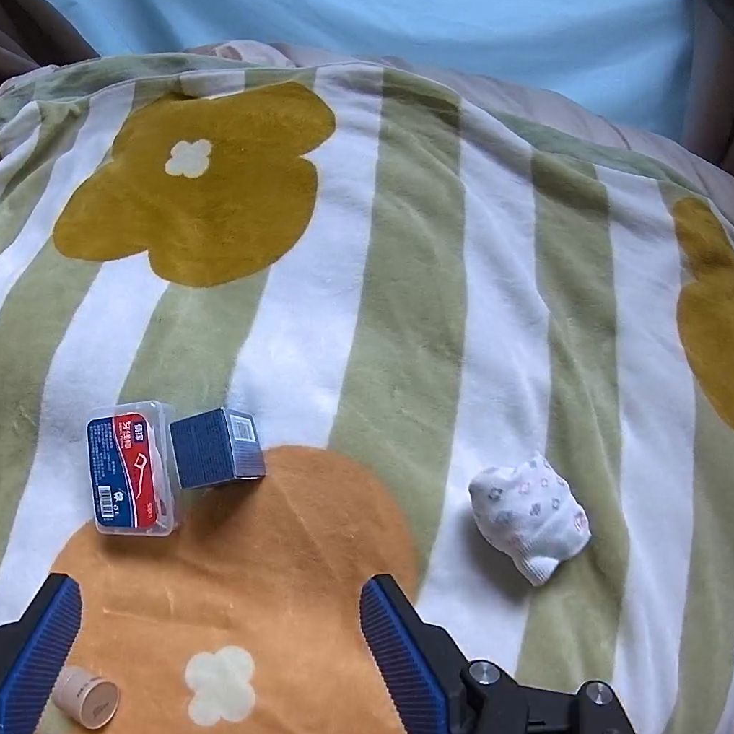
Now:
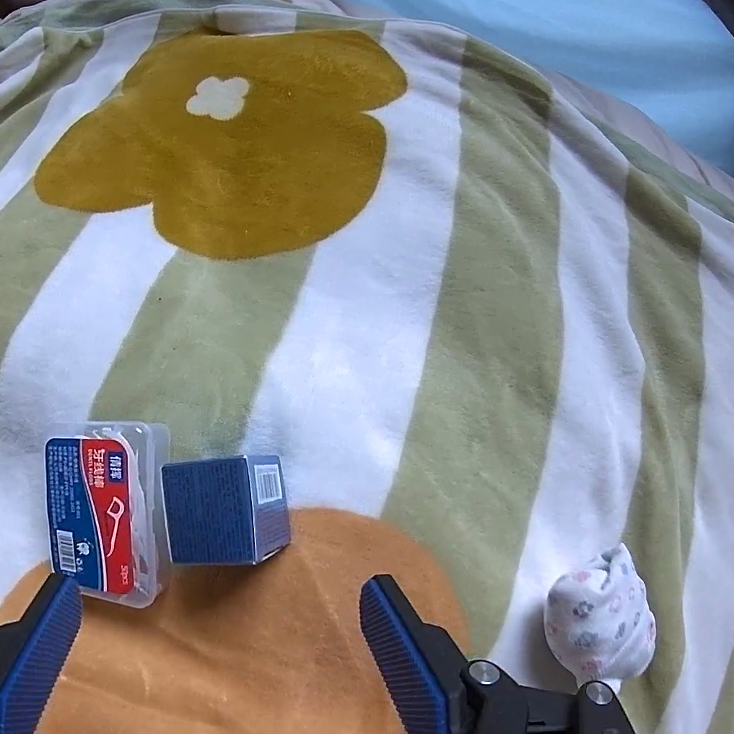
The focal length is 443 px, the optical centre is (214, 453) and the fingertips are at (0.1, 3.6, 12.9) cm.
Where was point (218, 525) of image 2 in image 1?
[209, 456]
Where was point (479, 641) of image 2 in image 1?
[421, 537]
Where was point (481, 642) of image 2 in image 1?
[422, 538]
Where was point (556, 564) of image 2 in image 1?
[477, 470]
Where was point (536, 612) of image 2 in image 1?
[466, 509]
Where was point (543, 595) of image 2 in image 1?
[466, 492]
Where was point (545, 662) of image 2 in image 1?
[481, 548]
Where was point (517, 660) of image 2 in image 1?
[458, 550]
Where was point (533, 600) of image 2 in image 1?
[463, 500]
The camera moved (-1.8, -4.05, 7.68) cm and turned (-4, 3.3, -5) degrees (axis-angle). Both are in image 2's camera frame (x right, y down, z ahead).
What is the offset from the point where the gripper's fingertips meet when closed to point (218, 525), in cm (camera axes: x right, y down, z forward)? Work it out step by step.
Same point in image 1: (209, 456)
Lens distortion: small
With the camera's turn undone = (209, 456) rotated by (4, -3.3, 5) degrees = (185, 423)
Shift in y = 423 − 525 = -102 px
Pixels from centre = 423 − 453 = -30 px
Depth = (focal length × move down − pixels from centre × move ahead) / shift = (443 × (-4.05) − (-30) × 7.68) / (-102) = (-1794.15 − (-230.4)) / (-102) = -1563.75 / (-102) = 15.3 cm
Right of the camera = (x − centre x) × depth / focal length = (218 − 214) × 15.3 / 443 = 0.1 cm
Down from the camera = (y − centre y) × depth / focal length = (525 − 453) × 15.3 / 443 = 2.5 cm
From the fingertips = (right, down, depth) − fingertips = (0.1, 2.5, 15.3) − (0.1, 3.6, 12.9) = (0.0, -1.1, 2.4) cm
Between the fingers? no
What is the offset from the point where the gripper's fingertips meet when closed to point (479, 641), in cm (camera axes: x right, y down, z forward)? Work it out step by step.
Same point in image 1: (421, 537)
Lens distortion: too large to triangulate
Estimated depth ≈ 15.4 cm
Right of the camera ≈ 11.5 cm
Down from the camera ≈ 8.2 cm
From the fingertips = (right, down, depth) − fingertips = (11.5, 8.2, 15.4) − (0.1, 3.6, 12.9) = (11.4, 4.6, 2.5) cm
Between the fingers? no
